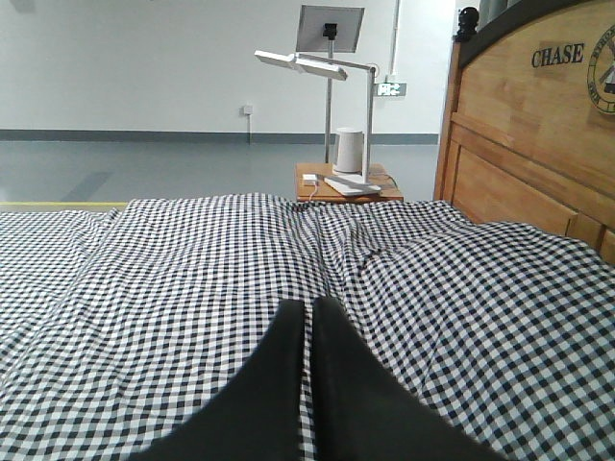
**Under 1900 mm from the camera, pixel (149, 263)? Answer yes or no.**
Yes.

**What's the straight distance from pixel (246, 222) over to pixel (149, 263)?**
Roughly 270 mm.

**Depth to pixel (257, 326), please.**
Roughly 778 mm.

